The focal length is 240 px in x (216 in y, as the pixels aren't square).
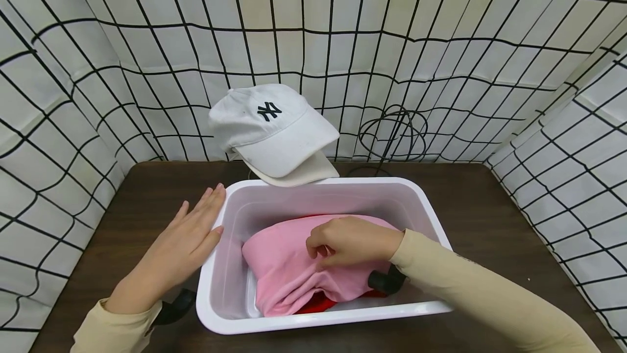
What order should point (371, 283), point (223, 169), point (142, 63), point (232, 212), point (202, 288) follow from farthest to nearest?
point (223, 169) → point (142, 63) → point (232, 212) → point (371, 283) → point (202, 288)

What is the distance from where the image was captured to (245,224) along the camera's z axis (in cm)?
43.8

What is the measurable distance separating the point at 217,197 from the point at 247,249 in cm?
13.0

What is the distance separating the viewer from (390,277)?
0.31 metres

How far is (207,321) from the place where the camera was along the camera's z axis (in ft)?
0.83

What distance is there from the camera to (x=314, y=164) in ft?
1.42

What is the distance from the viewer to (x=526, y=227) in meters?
0.59

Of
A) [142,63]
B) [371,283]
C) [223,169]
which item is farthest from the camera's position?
[223,169]

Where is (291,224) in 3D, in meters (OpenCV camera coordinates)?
(-0.062, 0.101, 0.452)

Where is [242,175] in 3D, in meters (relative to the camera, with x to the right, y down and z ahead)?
(-0.217, -0.001, 0.629)

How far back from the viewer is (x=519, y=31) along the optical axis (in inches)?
17.62

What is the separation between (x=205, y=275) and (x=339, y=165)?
1.533 feet

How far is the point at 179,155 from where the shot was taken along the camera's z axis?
615 millimetres

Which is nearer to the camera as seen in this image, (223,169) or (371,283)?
(371,283)

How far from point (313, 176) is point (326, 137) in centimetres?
7.5

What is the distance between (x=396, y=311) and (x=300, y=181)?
23.3 centimetres

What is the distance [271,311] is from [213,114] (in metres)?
0.37

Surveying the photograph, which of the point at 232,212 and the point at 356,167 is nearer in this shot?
the point at 232,212

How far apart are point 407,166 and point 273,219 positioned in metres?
0.44

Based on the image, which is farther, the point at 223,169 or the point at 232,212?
the point at 223,169

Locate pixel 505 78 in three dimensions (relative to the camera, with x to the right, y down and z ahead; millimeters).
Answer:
(389, -232, 512)

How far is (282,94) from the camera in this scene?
0.42 meters

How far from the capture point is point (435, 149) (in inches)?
28.09
